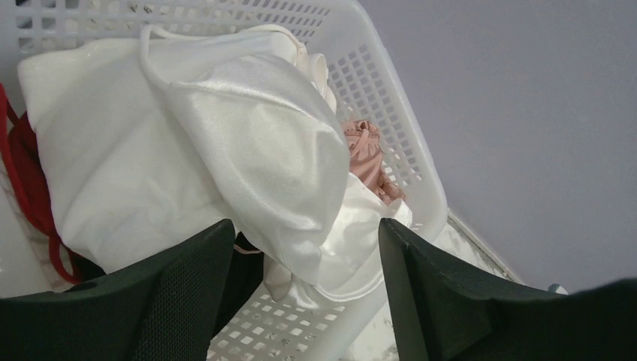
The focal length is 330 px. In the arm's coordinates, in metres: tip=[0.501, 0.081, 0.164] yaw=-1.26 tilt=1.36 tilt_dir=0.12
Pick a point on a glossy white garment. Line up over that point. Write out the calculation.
Glossy white garment: at (224, 135)
Spot straight below the gripper: (272, 235)
Offset right in the picture ~ -0.036 m
Offset up in the picture ~ 0.040 m
Picture right, in the arm's axes = (cos(yaw), sin(yaw)) = (cos(-1.26), sin(-1.26)) = (0.306, -0.952)
Picture up, in the arm's axes = (-sin(yaw), cos(yaw)) = (0.952, 0.306)
Move = offset right * picture right + offset up * picture up = -0.036 * (0.306, -0.952) + 0.040 * (0.952, 0.306) = (0.027, 0.047) m
Target = tip + move = (0.501, 0.081) + (0.027, 0.047) = (0.528, 0.128) m
Length of the move = sqrt(0.027**2 + 0.047**2) = 0.054 m
Lined up before the move (within 0.02 m)? 0.054 >= 0.02, so no
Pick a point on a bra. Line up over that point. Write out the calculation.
Bra: at (365, 153)
Spot straight below the gripper: (272, 235)
Offset right in the picture ~ 0.139 m
Offset up in the picture ~ 0.118 m
Picture right, in the arm's axes = (cos(yaw), sin(yaw)) = (cos(-1.26), sin(-1.26)) = (0.306, -0.952)
Picture up, in the arm's axes = (-sin(yaw), cos(yaw)) = (0.952, 0.306)
Move = offset right * picture right + offset up * picture up = 0.139 * (0.306, -0.952) + 0.118 * (0.952, 0.306) = (0.155, -0.096) m
Target = tip + move = (0.501, 0.081) + (0.155, -0.096) = (0.656, -0.015) m
Length of the move = sqrt(0.155**2 + (-0.096)**2) = 0.182 m
Lined up before the move (within 0.02 m)? 0.182 >= 0.02, so no
